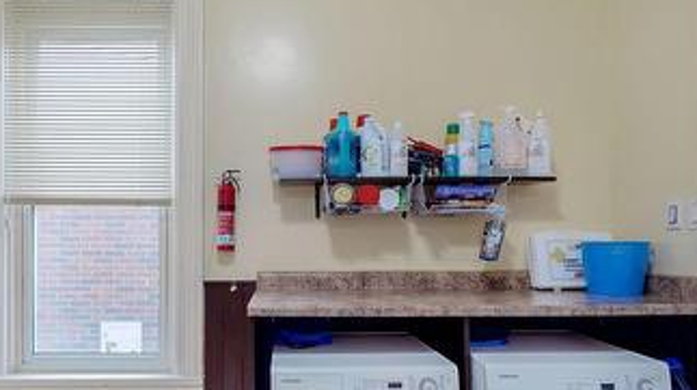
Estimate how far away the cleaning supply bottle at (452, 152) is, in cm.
233.6
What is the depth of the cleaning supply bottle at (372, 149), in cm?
228.3
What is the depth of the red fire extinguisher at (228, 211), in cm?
244.9
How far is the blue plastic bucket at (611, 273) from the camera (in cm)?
215.6
